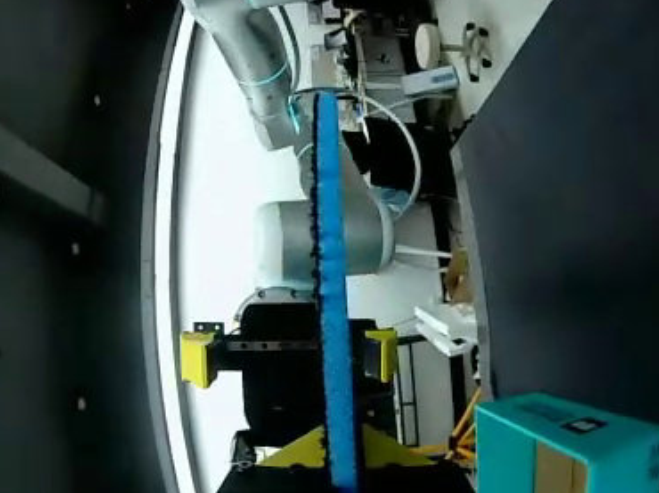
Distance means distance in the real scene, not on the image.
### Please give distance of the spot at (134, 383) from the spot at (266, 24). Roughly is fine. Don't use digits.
three hundred five centimetres

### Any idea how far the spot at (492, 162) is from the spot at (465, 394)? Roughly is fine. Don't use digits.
two hundred seventy-three centimetres

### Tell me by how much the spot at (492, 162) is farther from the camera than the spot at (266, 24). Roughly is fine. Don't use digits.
thirty-six centimetres

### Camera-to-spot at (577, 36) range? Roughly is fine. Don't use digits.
forty-one centimetres

